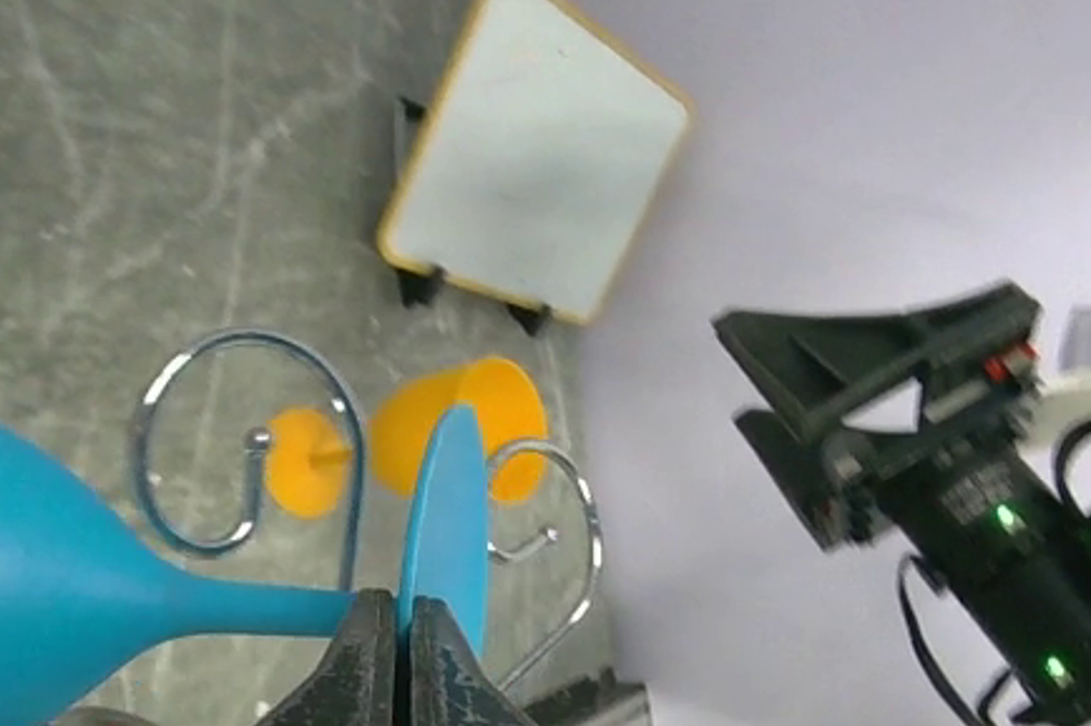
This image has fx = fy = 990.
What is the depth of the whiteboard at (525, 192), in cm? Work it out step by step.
Physical size: about 20.7 cm
Opposite edges: (482, 290), (597, 31)
Apparent size = sqrt((597 - 482)^2 + (290 - 31)^2) = 283 px
Depth = focal length * physical size / apparent size = 990 * 20.7 / 283 = 72.4 cm
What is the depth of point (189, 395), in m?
0.591
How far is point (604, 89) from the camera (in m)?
0.759
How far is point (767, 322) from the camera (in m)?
0.439
